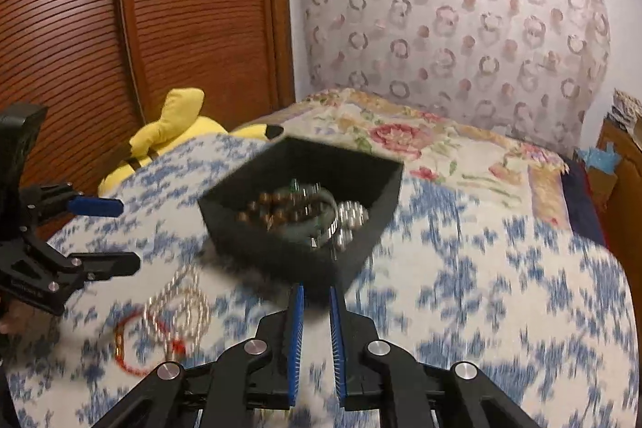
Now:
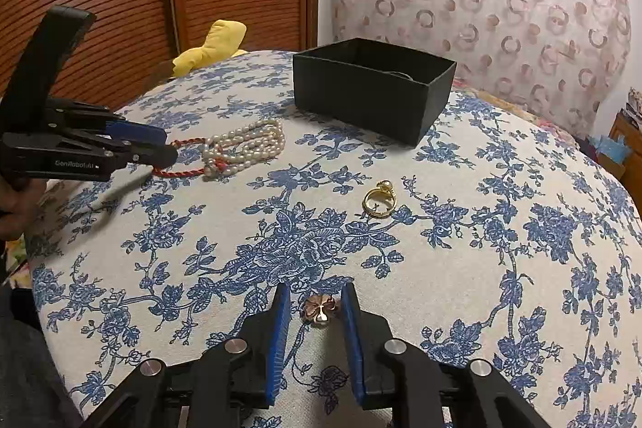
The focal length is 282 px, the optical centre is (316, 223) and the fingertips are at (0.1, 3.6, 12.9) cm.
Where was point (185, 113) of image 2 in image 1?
[117, 247]
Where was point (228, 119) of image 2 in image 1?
[150, 268]
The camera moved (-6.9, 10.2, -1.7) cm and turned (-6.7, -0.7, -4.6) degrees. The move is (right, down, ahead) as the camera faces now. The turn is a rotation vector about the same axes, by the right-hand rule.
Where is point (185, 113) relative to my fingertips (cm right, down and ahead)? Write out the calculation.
In image 1: (117, 247)
Lens distortion: too large to triangulate
Depth by eye ≈ 27.3 cm
Right of the camera ≈ -14.6 cm
Down from the camera ≈ -12.2 cm
From the fingertips = (right, down, depth) − fingertips = (-14.6, -12.2, 27.3) − (0.1, 3.6, 12.9) = (-14.7, -15.8, 14.4) cm
Is that point where the fingertips would close? no
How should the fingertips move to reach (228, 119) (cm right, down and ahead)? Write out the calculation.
In image 1: (150, 268)
Lens distortion: too large to triangulate
Depth by eye ≈ 25.5 cm
Right of the camera ≈ -8.7 cm
Down from the camera ≈ -10.2 cm
From the fingertips = (right, down, depth) − fingertips = (-8.7, -10.2, 25.5) − (0.1, 3.6, 12.9) = (-8.8, -13.8, 12.6) cm
Is that point where the fingertips would close? no
